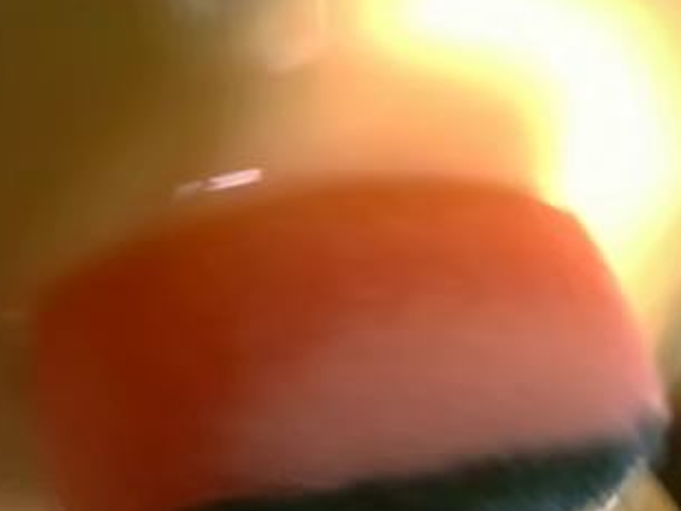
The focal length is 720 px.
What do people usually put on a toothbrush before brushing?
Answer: Toothpaste
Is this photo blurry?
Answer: Yes, very blurry
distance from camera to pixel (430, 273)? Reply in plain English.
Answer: In camera coordinates, pixel (430, 273) has a depth of 82 millimetres.
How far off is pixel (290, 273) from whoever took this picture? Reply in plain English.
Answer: The picture puts pixel (290, 273) at a depth of 78 millimetres.
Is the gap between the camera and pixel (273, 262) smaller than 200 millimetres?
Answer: yes
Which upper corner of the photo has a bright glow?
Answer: The upper right corner
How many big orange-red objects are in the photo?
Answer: There is one big orange-red object.
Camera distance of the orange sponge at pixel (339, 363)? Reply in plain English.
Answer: In this image, the depth of the orange sponge at pixel (339, 363) is roughly 79 millimetres.
